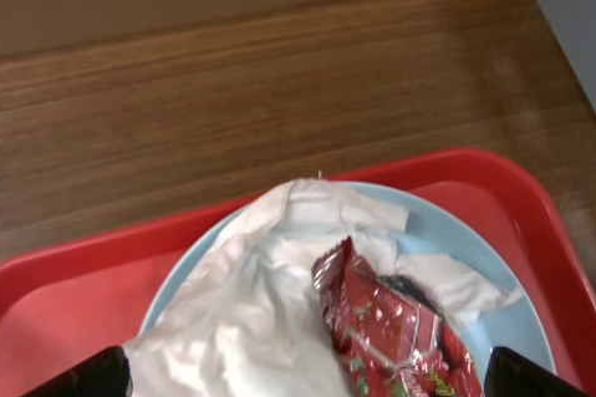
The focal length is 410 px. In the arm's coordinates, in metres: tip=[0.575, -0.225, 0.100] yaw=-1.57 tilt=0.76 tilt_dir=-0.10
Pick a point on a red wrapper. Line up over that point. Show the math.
Red wrapper: at (403, 354)
Going straight down, the gripper lands at: (293, 360)
Error right in the image ≈ 0.050 m
Error up in the image ≈ 0.002 m
Image right, in the arm's axes = (cos(yaw), sin(yaw)) = (cos(-1.57), sin(-1.57)) = (0.001, -1.000)
Image up, in the arm's axes = (-sin(yaw), cos(yaw)) = (1.000, 0.001)
Move = error right · image right + error up · image up = 0.050 · (0.001, -1.000) + 0.002 · (1.000, 0.001) = (0.002, -0.050) m
New position = tip + move = (0.575, -0.225) + (0.002, -0.050) = (0.577, -0.275) m
Length of the move = √(0.002² + (-0.050)²) = 0.050 m
Already lined up (within 0.02 m)? 0.050 ≥ 0.02, so no
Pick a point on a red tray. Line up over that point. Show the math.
Red tray: at (55, 305)
Going straight down, the gripper lands at: (293, 360)
Error right in the image ≈ -0.111 m
Error up in the image ≈ 0.022 m
Image right, in the arm's axes = (cos(yaw), sin(yaw)) = (cos(-1.57), sin(-1.57)) = (0.001, -1.000)
Image up, in the arm's axes = (-sin(yaw), cos(yaw)) = (1.000, 0.001)
Move = error right · image right + error up · image up = -0.111 · (0.001, -1.000) + 0.022 · (1.000, 0.001) = (0.022, 0.111) m
New position = tip + move = (0.575, -0.225) + (0.022, 0.111) = (0.597, -0.114) m
Length of the move = √(0.022² + 0.111²) = 0.113 m
Already lined up (within 0.02 m)? 0.113 ≥ 0.02, so no
